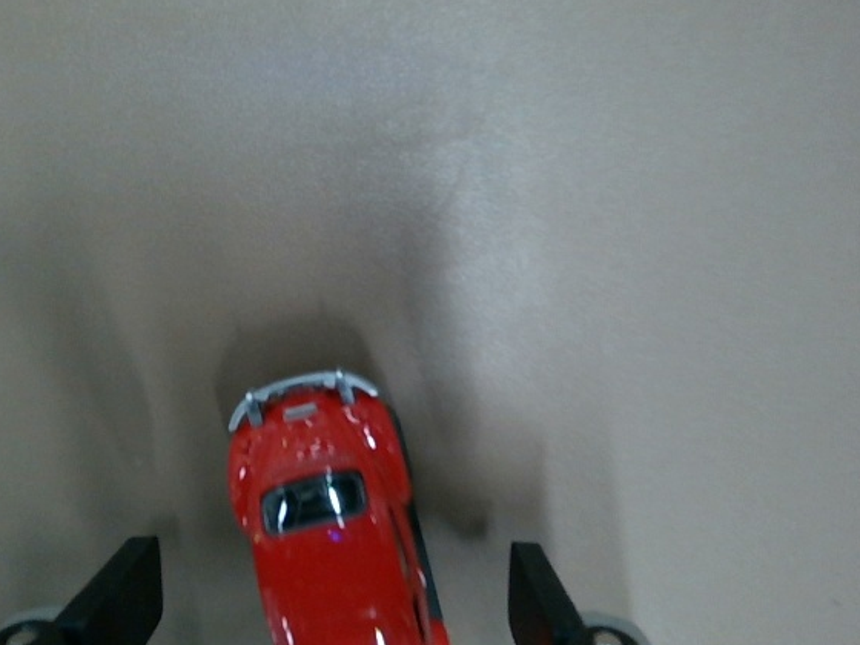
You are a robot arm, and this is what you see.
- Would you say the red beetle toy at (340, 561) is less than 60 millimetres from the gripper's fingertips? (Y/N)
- Y
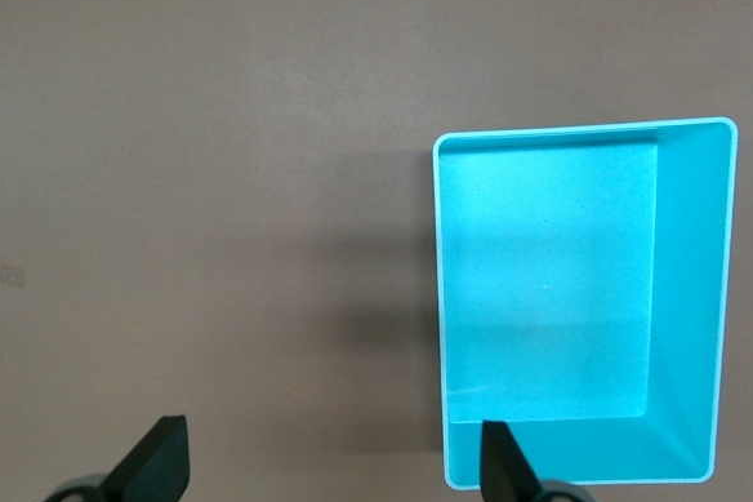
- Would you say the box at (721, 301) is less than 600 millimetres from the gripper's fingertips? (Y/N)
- Y
